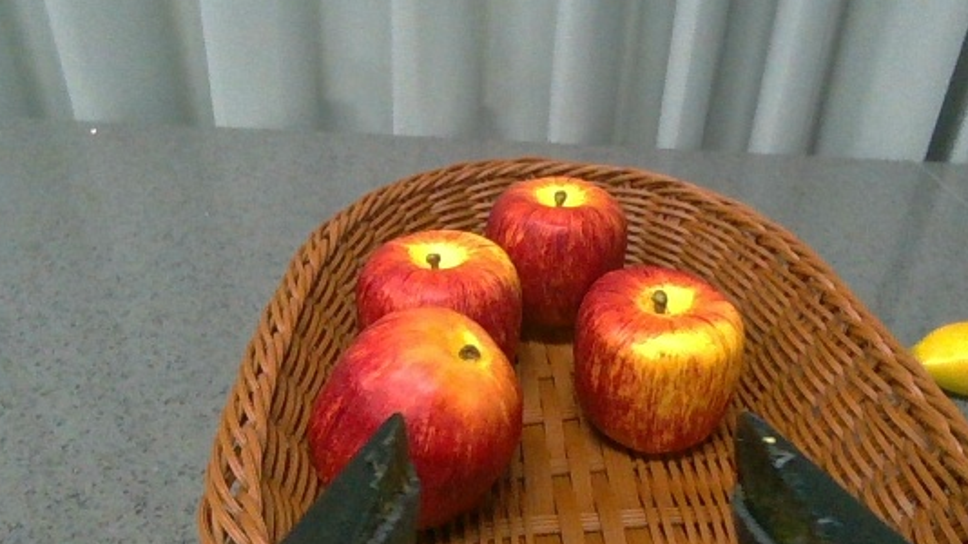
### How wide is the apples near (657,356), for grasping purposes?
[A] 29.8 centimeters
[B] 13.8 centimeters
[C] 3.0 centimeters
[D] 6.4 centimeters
D

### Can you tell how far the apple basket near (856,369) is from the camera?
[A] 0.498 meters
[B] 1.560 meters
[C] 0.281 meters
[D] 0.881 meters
C

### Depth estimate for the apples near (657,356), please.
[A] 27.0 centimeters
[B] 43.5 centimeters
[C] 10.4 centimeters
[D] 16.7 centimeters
A

